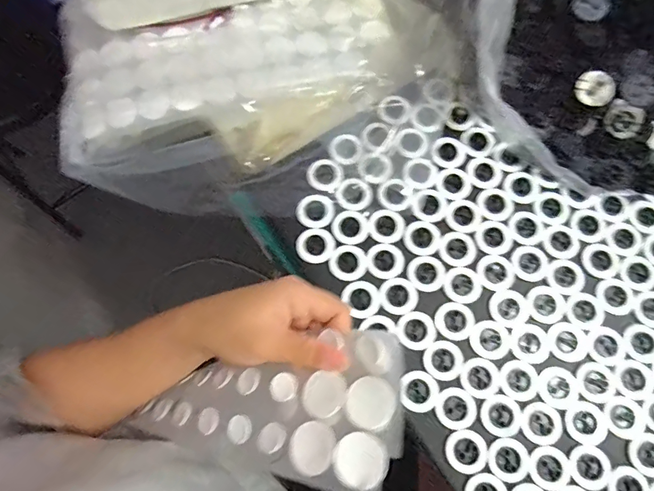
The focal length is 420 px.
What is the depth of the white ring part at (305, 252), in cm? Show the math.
Opposite edges: (295, 246), (336, 246)
Real size ≈ 3.2 cm
Size in the image = 336 - 295 = 41 px
Depth = focal length · real size / size in the image = 420 · 3.2 / 41 = 32.8 cm
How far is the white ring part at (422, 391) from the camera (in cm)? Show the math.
Opposite edges: (420, 370), (420, 413)
Real size ≈ 3.1 cm
Size in the image = 413 - 370 = 43 px
Depth = focal length · real size / size in the image = 420 · 3.1 / 43 = 30.3 cm
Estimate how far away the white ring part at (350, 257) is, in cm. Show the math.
Opposite edges: (327, 263), (367, 263)
Real size ≈ 3.1 cm
Size in the image = 367 - 327 = 40 px
Depth = focal length · real size / size in the image = 420 · 3.1 / 40 = 32.5 cm
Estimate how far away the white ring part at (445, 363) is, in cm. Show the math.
Opposite edges: (422, 360), (463, 360)
Real size ≈ 3.0 cm
Size in the image = 463 - 422 = 41 px
Depth = focal length · real size / size in the image = 420 · 3.0 / 41 = 30.7 cm
